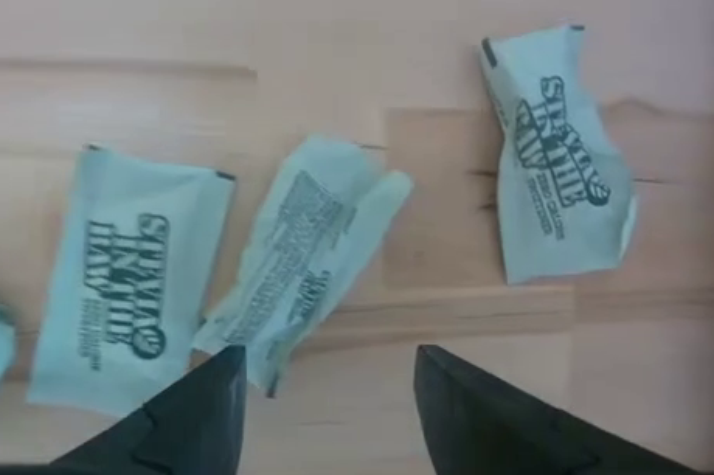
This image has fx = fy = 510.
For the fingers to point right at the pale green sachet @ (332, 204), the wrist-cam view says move up.
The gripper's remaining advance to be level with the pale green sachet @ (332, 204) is 2.4 cm.
